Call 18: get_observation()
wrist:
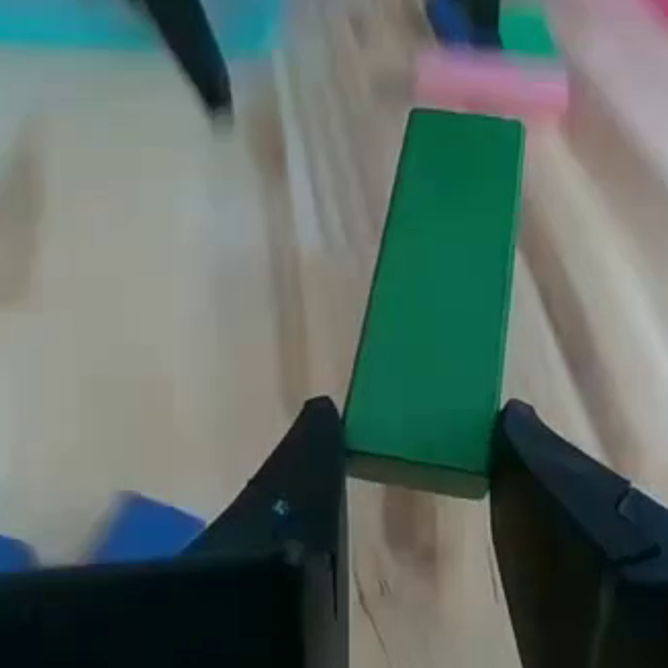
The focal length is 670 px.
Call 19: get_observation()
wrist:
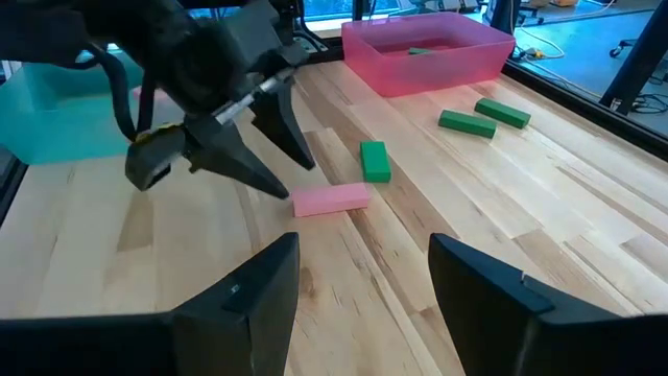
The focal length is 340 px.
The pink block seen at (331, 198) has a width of 26 mm.
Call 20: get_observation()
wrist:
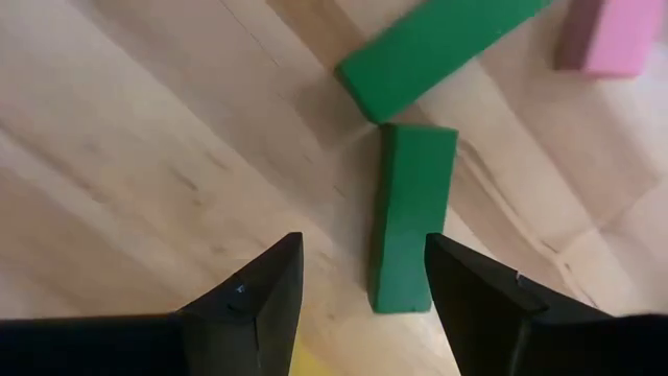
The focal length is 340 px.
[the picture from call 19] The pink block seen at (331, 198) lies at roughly 344 mm from the camera.
